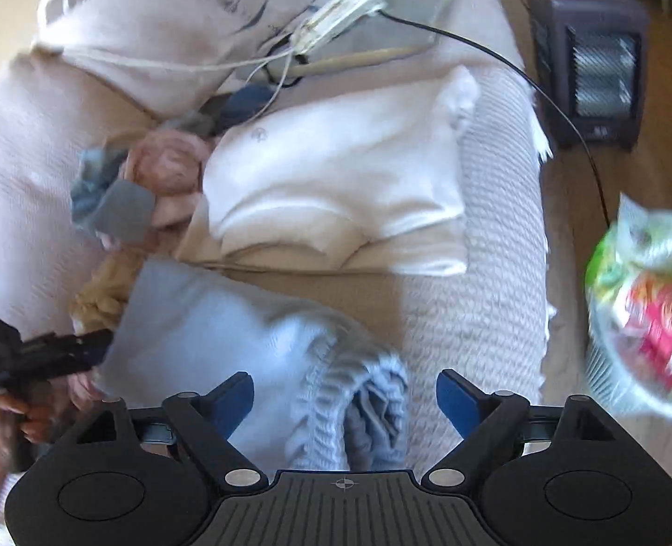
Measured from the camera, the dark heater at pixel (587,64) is 48.8 centimetres away.
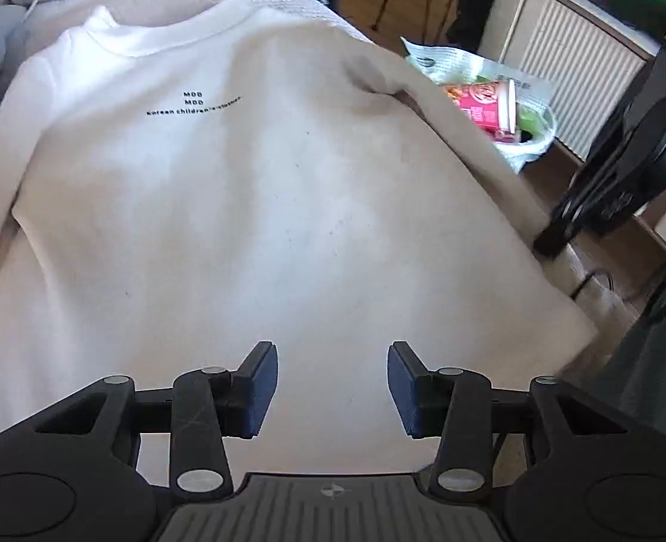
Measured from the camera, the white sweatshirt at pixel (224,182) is 26.4 centimetres away.
